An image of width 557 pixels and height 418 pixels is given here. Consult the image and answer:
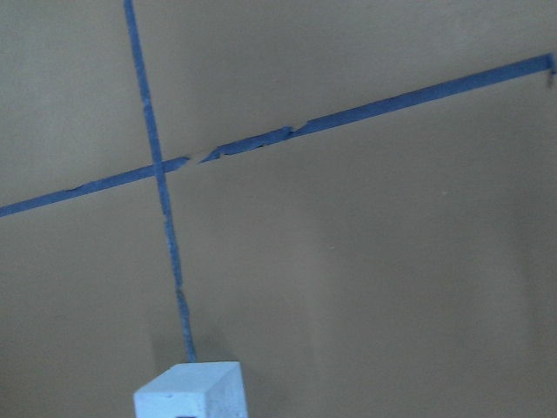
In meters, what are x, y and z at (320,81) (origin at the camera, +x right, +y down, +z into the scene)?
(0.030, -0.094, 0.298)

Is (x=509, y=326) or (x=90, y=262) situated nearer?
(x=509, y=326)

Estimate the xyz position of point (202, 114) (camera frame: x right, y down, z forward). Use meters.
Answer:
(-0.063, -0.076, 0.328)

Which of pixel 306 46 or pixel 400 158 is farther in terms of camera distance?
pixel 306 46

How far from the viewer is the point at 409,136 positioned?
279 millimetres

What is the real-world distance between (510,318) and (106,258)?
1.038 ft

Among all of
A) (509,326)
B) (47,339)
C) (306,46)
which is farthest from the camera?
(47,339)

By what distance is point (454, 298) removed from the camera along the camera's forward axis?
269 mm

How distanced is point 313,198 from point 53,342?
0.277m

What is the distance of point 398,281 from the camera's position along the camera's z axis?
0.280 metres

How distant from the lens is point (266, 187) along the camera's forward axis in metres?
0.310

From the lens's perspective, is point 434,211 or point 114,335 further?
point 114,335

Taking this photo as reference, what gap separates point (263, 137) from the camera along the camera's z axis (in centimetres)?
31.0

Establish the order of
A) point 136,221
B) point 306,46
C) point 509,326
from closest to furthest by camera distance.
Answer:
point 509,326, point 306,46, point 136,221

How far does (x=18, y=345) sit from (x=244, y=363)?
23.3cm

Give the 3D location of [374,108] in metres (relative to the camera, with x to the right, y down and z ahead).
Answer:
(0.068, -0.071, 0.286)

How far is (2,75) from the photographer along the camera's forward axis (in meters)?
0.394

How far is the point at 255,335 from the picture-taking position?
311 mm

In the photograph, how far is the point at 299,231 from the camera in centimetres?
30.2

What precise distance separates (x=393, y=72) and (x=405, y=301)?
160mm

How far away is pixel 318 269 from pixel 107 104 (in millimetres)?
235

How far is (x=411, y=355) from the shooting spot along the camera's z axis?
277 millimetres

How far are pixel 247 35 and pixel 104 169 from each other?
0.554 feet
